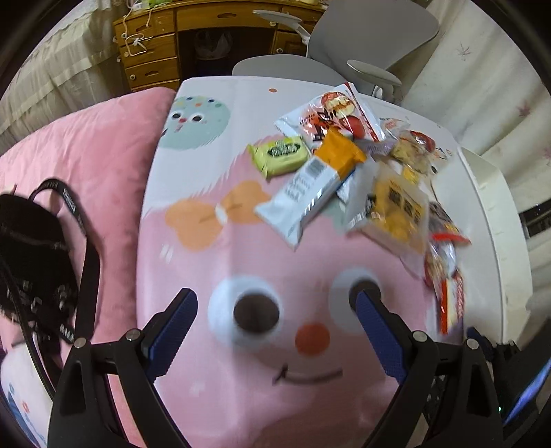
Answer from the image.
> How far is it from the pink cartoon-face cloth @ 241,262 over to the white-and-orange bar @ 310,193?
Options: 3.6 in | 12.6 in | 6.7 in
3.6 in
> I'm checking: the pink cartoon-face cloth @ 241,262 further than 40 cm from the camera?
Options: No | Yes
No
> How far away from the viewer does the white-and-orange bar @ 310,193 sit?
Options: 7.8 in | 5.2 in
7.8 in
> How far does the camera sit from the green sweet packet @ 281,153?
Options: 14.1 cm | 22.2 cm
22.2 cm
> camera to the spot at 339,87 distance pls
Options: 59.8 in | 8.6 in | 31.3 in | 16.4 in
8.6 in
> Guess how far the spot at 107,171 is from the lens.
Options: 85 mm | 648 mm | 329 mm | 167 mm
329 mm
